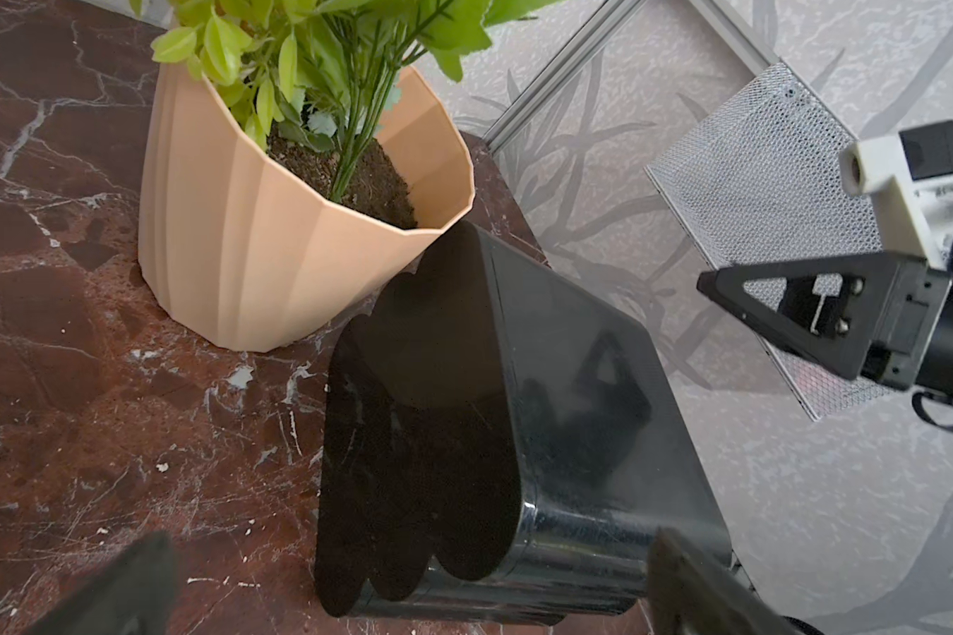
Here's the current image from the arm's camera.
- How far are the gripper fingertips from the peach flower pot at (x=257, y=257)?
- Approx. 0.191 metres.
